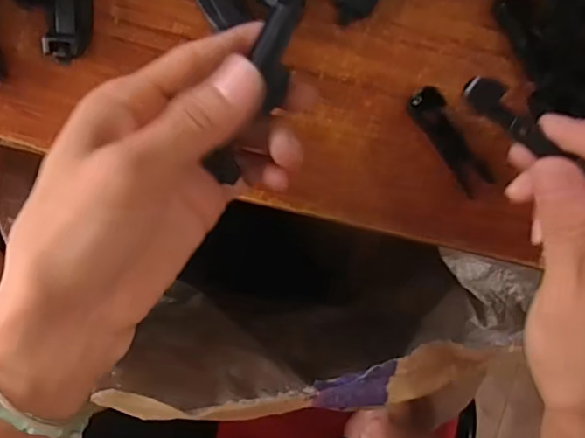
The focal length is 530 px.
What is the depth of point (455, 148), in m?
0.247
